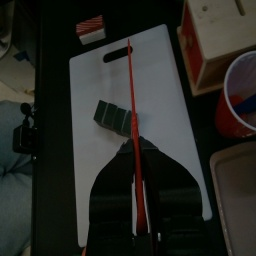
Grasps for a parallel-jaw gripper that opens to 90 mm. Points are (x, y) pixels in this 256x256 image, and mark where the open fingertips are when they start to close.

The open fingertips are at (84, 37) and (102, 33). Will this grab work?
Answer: No

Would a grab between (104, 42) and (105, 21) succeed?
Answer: Yes

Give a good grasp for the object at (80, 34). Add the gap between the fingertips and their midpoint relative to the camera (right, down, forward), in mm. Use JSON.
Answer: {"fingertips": [[78, 38], [108, 31]], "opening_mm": 88, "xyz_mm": [-100, -198, 441]}

